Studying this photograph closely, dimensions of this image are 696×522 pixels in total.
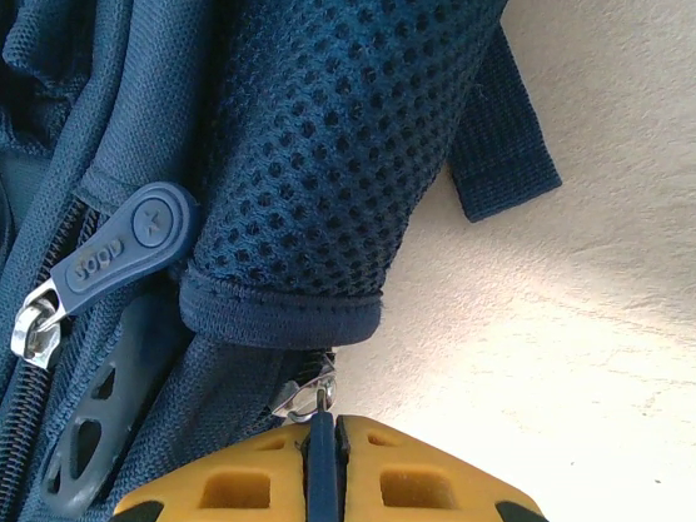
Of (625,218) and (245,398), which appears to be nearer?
(245,398)

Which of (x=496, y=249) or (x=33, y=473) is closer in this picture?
(x=33, y=473)

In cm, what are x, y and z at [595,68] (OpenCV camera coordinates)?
(5.8, -4.5, 11.8)

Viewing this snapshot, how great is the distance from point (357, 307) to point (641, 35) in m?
0.090

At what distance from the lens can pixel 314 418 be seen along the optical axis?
0.283ft

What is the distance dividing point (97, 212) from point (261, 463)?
55 millimetres

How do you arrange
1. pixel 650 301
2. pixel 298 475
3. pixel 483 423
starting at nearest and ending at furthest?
pixel 298 475 → pixel 650 301 → pixel 483 423

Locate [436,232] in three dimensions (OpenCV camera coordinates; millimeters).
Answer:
(25, -8, 144)

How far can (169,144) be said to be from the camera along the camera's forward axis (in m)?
0.085

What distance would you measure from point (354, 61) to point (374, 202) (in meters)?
0.021

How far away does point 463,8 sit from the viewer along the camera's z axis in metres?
0.073

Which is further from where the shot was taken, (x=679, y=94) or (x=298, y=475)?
(x=679, y=94)

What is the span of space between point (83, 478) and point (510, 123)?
0.392ft

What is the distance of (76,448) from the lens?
0.271 feet

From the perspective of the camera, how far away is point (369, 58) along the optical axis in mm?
70

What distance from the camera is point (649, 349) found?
0.383 ft

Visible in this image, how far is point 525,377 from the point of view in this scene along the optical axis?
0.133m

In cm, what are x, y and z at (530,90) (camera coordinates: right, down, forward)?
(4.6, -4.3, 12.6)

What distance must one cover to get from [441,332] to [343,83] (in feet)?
0.303

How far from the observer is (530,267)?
130 mm

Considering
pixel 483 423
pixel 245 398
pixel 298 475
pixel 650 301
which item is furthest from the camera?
pixel 483 423

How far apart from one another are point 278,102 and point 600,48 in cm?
8.5

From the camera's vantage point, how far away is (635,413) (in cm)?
11.9
